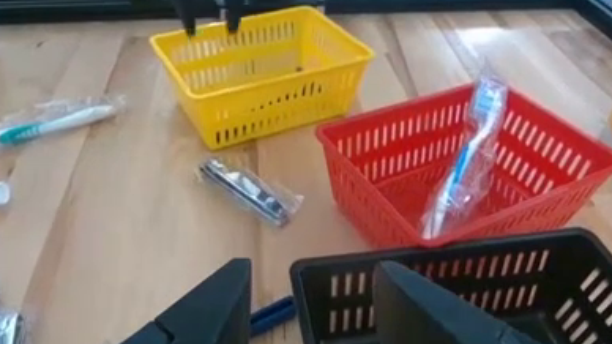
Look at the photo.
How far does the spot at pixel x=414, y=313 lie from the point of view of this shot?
0.083 meters
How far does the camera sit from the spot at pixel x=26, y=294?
0.285 meters
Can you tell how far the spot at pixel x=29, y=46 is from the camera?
0.532 meters
